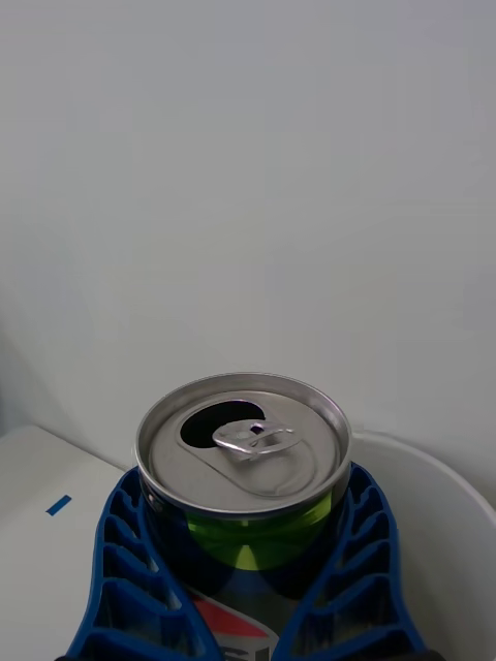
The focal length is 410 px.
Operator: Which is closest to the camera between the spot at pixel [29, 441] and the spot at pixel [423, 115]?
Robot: The spot at pixel [423, 115]
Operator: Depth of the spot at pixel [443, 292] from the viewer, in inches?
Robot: Around 10.7in
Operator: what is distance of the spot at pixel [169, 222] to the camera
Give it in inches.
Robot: Around 15.0in
